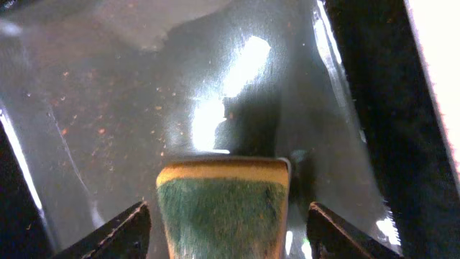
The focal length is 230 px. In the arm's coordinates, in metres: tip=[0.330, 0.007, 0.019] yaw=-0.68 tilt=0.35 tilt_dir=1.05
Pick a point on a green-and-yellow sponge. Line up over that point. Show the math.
Green-and-yellow sponge: at (223, 208)
Spot straight below the gripper: (227, 214)
Offset right in the image ≈ -0.001 m
Offset up in the image ≈ 0.002 m
Image right, in the arm's axes = (cos(yaw), sin(yaw)) = (cos(-0.68), sin(-0.68)) = (0.778, -0.629)
Image up, in the arm's axes = (-sin(yaw), cos(yaw)) = (0.629, 0.778)
Move = offset right × image right + offset up × image up = -0.001 × (0.778, -0.629) + 0.002 × (0.629, 0.778) = (0.000, 0.002) m
Goal = tip + move = (0.330, 0.007) + (0.000, 0.002) = (0.330, 0.009) m
Length of the move = √(0.000² + 0.002²) = 0.002 m
Lined up before moving (within 0.02 m)? 0.002 < 0.02, so yes
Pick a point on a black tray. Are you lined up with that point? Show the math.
Black tray: at (108, 85)
Spot straight below the gripper: (227, 214)
Offset right in the image ≈ -0.063 m
Offset up in the image ≈ 0.054 m
Image right, in the arm's axes = (cos(yaw), sin(yaw)) = (cos(-0.68), sin(-0.68)) = (0.778, -0.629)
Image up, in the arm's axes = (-sin(yaw), cos(yaw)) = (0.629, 0.778)
Move = offset right × image right + offset up × image up = -0.063 × (0.778, -0.629) + 0.054 × (0.629, 0.778) = (-0.015, 0.082) m
Goal = tip + move = (0.330, 0.007) + (-0.015, 0.082) = (0.315, 0.089) m
Length of the move = √((-0.015)² + 0.082²) = 0.083 m
Lined up (within 0.02 m)? 0.083 ≥ 0.02, so no
